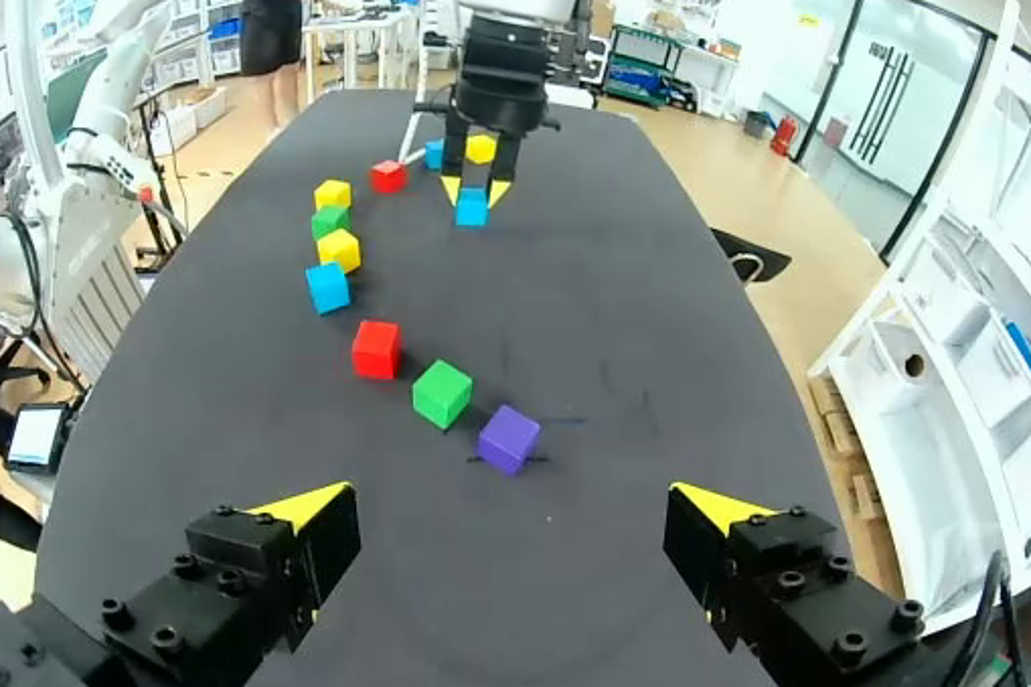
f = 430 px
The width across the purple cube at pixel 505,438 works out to 0.03 m.
